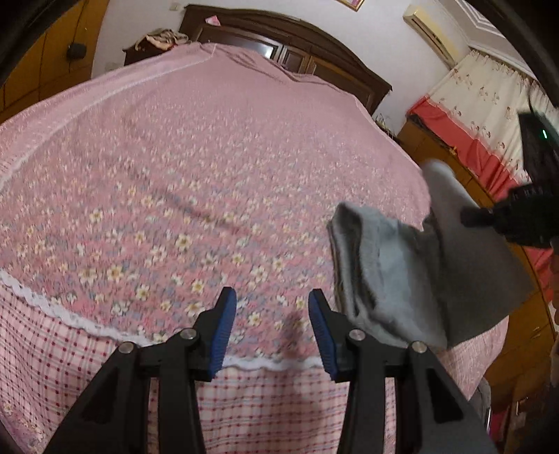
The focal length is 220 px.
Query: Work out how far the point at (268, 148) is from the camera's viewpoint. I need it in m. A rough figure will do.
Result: 0.30 m
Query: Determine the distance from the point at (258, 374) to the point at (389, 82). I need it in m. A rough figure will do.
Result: 2.70 m
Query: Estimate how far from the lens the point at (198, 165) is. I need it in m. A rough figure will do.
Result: 0.21 m
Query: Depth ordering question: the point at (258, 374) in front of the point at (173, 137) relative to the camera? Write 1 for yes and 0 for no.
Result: 1
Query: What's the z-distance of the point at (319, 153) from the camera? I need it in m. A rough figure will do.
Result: 0.36 m
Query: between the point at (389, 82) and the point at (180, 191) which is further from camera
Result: The point at (389, 82)
